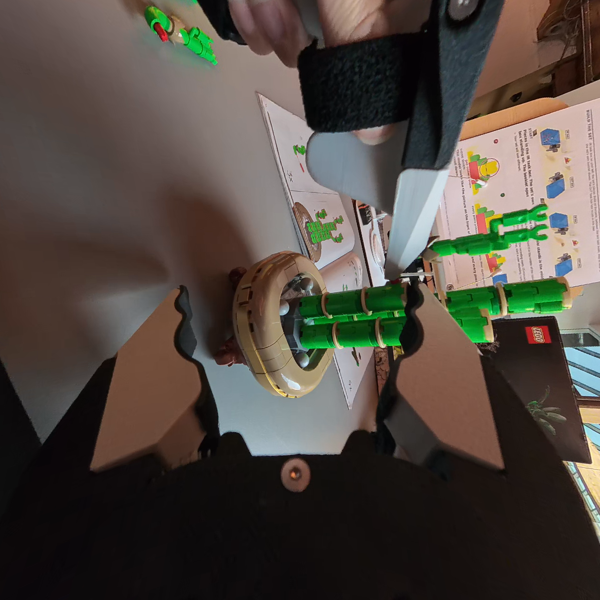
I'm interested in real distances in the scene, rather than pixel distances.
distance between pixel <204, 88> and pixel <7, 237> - 18 centimeters
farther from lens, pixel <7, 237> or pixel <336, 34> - pixel <7, 237>
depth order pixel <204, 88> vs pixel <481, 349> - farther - pixel <481, 349>
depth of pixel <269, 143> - 27 centimeters
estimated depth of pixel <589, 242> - 42 centimeters
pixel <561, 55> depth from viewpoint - 454 centimeters
